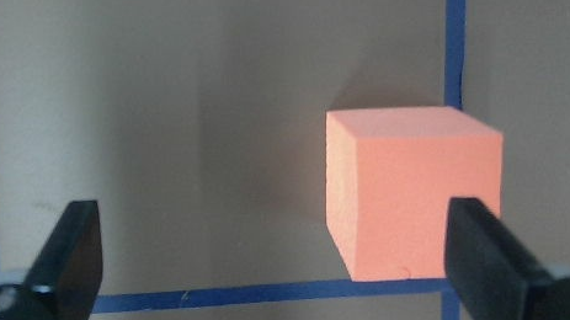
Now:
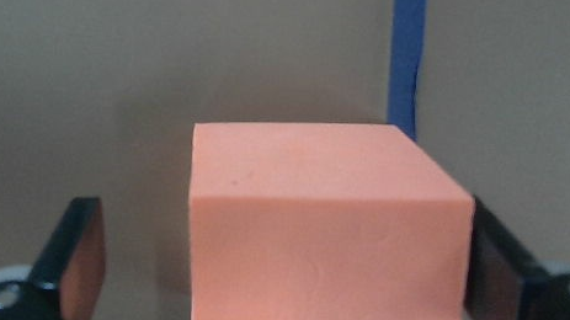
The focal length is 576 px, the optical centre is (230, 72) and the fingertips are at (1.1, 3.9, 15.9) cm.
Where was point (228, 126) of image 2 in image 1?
[349, 111]
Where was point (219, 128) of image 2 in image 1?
[344, 113]
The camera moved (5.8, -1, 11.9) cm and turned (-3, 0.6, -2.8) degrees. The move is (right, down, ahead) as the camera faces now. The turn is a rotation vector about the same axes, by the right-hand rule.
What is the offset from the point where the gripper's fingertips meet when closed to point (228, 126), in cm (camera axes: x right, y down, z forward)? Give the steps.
In image 1: (349, 111)
Lens distortion: small
With the camera's turn undone = (349, 111) rotated by (3, -0.6, 2.8) degrees = (341, 86)
Parallax in x = 341 - 228 = 113 px
Pixels from centre = 341 - 230 = 111 px
Depth = (focal length · move right - pixels from centre · move ahead) / parallax = (576 · 5.8 - 111 · 11.9) / 113 = (3340.8 - 1320.9) / 113 = 2019.9 / 113 = 17.9 cm
Right of the camera = (x - centre x) · depth / focal length = (228 - 230) · 17.9 / 576 = -0.1 cm
Down from the camera = (y - centre y) · depth / focal length = (126 - 72) · 17.9 / 576 = 1.7 cm
Offset = (right, down, depth) - fingertips = (-0.1, 1.7, 17.9) - (1.1, 3.9, 15.9) = (-1.2, -2.2, 2.0) cm
If I closed now, would that point be between the fingertips? no
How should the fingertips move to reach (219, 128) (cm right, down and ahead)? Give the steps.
In image 1: (344, 113)
Lens distortion: small
With the camera's turn undone = (344, 113) rotated by (3, -0.6, 2.8) degrees = (336, 88)
Parallax in x = 336 - 219 = 117 px
Pixels from centre = 336 - 230 = 106 px
Depth = (focal length · move right - pixels from centre · move ahead) / parallax = (576 · 5.8 - 106 · 11.9) / 117 = (3340.8 - 1261.4) / 117 = 2079.4 / 117 = 17.8 cm
Right of the camera = (x - centre x) · depth / focal length = (219 - 230) · 17.8 / 576 = -0.3 cm
Down from the camera = (y - centre y) · depth / focal length = (128 - 72) · 17.8 / 576 = 1.7 cm
Offset = (right, down, depth) - fingertips = (-0.3, 1.7, 17.8) - (1.1, 3.9, 15.9) = (-1.4, -2.2, 1.9) cm
If I closed now, would that point be between the fingertips? no
